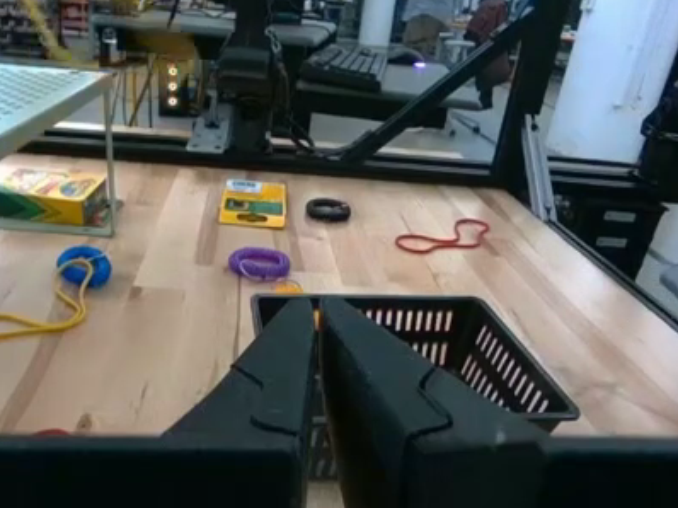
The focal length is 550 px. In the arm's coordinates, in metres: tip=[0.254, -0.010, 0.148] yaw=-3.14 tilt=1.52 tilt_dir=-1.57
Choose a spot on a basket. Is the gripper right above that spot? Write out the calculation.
Basket: at (450, 328)
Spot straight below the gripper: below the image
Gap right in the image ≈ 0.125 m
Gap up in the image ≈ 0.223 m
Image right, in the arm's axes = (cos(yaw), sin(yaw)) = (cos(-3.14), sin(-3.14)) = (-1.000, -0.002)
Image up, in the arm's axes = (-sin(yaw), cos(yaw)) = (0.002, -1.000)
Move = gap right × image right + gap up × image up = 0.125 × (-1.000, -0.002) + 0.223 × (0.002, -1.000) = (-0.125, -0.223) m
New position = tip + move = (0.254, -0.010) + (-0.125, -0.223) = (0.129, -0.233) m
Distance to move = √((-0.125)² + (-0.223)²) = 0.256 m
Lined up (within 0.02 m)? 0.256 ≥ 0.02, so no
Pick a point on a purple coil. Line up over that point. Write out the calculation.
Purple coil: at (259, 265)
Spot straight below the gripper: below the image
Gap right in the image ≈ -0.004 m
Gap up in the image ≈ 0.351 m
Image right, in the arm's axes = (cos(yaw), sin(yaw)) = (cos(-3.14), sin(-3.14)) = (-1.000, -0.002)
Image up, in the arm's axes = (-sin(yaw), cos(yaw)) = (0.002, -1.000)
Move = gap right × image right + gap up × image up = -0.004 × (-1.000, -0.002) + 0.351 × (0.002, -1.000) = (0.005, -0.351) m
New position = tip + move = (0.254, -0.010) + (0.005, -0.351) = (0.259, -0.361) m
Distance to move = √(0.005² + (-0.351)²) = 0.351 m
Lined up already (within 0.02 m)? 0.351 ≥ 0.02, so no
